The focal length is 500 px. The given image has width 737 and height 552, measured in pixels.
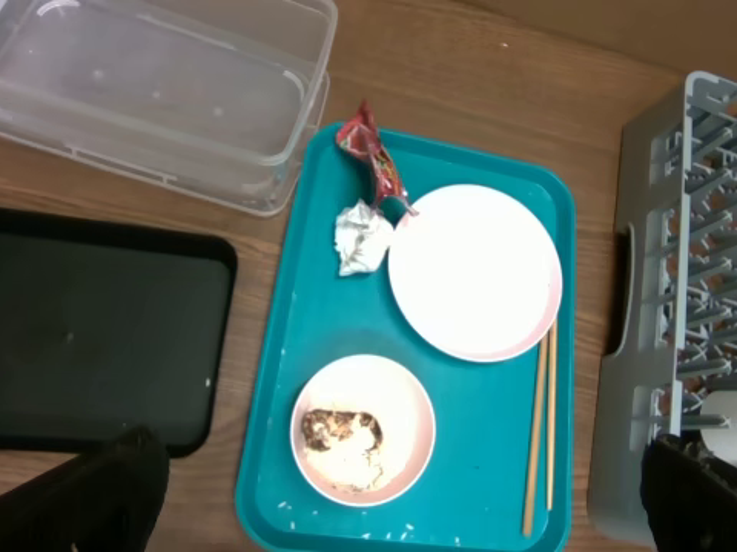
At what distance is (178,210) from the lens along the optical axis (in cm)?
48.9

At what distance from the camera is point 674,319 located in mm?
435

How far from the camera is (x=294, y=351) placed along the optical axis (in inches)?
18.42

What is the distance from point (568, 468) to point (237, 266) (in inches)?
14.37

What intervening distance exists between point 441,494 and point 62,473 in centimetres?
42.8

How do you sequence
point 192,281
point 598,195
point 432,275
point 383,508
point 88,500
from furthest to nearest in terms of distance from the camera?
1. point 598,195
2. point 432,275
3. point 192,281
4. point 383,508
5. point 88,500

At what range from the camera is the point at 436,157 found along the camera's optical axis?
1.801 feet

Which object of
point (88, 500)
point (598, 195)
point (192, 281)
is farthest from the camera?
point (598, 195)

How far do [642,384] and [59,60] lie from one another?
2.124 ft

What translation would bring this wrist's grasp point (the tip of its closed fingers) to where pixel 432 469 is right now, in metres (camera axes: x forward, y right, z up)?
(0.362, 0.053, -0.145)

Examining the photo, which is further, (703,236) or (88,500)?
(703,236)

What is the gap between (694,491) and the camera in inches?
2.94

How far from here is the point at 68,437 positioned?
0.42 metres

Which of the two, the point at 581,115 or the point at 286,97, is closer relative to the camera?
the point at 286,97

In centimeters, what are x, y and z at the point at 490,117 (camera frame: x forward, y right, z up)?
(58.4, 14.6, 18.9)

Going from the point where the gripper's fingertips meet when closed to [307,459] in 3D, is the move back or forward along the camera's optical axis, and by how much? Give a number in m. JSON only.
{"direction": "forward", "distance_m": 0.329}

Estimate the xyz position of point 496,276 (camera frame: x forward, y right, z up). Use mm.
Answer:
(518, 135, -1)

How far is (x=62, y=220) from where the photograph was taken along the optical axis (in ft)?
1.47

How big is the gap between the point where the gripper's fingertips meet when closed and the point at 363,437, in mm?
351

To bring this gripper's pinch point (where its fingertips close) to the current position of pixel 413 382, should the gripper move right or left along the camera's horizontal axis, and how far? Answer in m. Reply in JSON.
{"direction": "right", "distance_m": 0.035}

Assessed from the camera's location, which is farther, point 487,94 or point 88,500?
point 487,94

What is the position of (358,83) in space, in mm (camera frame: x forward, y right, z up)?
(567, -11, 218)

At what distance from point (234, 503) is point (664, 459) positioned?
409 mm

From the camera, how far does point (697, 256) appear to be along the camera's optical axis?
0.54 m

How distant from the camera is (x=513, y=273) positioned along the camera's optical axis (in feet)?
1.71

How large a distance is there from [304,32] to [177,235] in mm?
236

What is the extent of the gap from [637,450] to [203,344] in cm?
40.2
